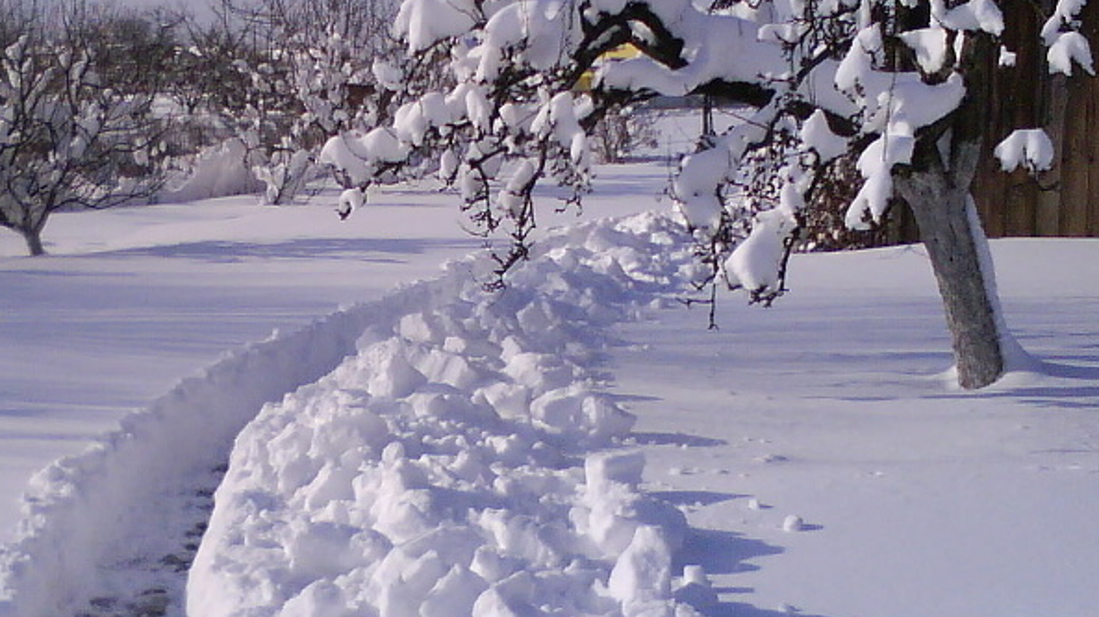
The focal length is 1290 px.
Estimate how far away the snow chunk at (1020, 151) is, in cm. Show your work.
Edge pixels: (993, 151), (1055, 151)
Actual size: about 27.8 cm
Apparent size = 1055 - 993 = 62 px
Depth = focal length * actual size / apparent size = 1290 * 27.8 / 62 = 578.4 cm
